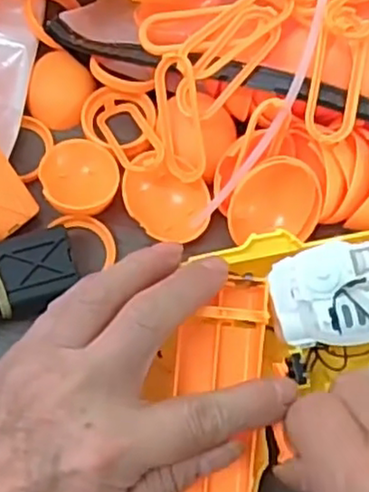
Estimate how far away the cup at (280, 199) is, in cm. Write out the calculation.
Endpoints: (228, 199), (322, 199)
True size ≈ 4.1 cm
Size in pixels = 322 - 228 = 94 px
Focal length ≈ 670 px
Depth = focal length · true size / size in pixels = 670 · 4.1 / 94 = 29.2 cm
